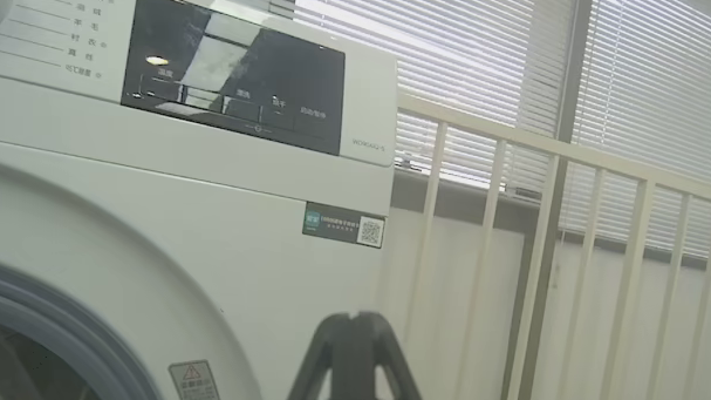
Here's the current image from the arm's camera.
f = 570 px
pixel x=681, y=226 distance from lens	73.6 in
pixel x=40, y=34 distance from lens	14.4 in
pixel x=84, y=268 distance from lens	14.5 in
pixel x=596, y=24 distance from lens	71.3 in
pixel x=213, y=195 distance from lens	15.4 in
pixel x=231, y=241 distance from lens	15.5 in
